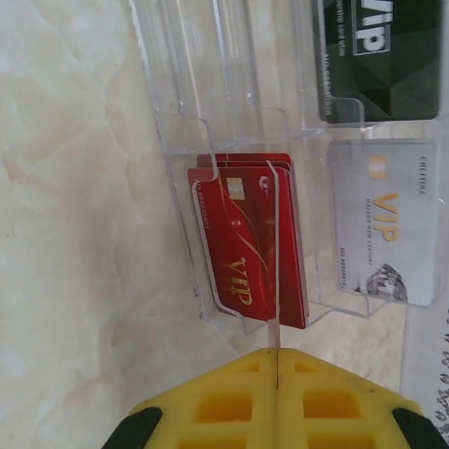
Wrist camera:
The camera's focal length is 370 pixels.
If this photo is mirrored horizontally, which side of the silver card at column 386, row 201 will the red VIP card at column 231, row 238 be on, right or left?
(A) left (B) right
B
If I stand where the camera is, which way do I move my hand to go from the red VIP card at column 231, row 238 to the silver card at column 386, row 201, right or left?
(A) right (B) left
A
